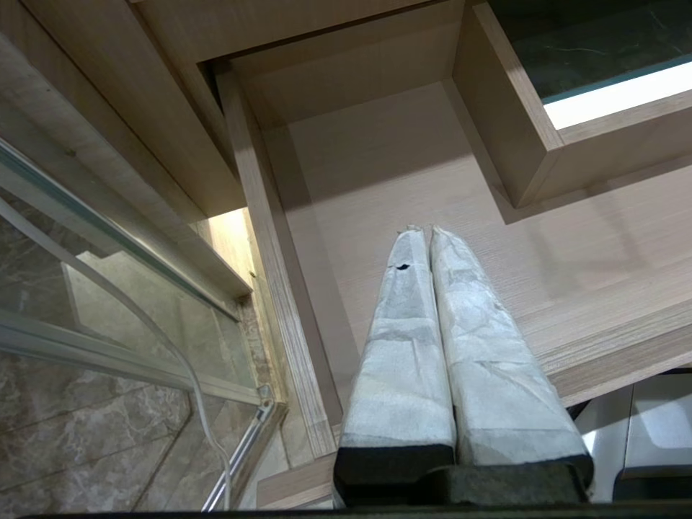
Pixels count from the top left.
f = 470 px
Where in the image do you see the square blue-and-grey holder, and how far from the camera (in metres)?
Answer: No square blue-and-grey holder in view
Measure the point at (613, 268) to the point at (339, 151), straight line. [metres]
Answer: 0.334 metres
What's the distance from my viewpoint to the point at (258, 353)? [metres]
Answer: 0.713 metres
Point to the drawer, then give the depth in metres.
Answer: (370, 166), 0.550 metres
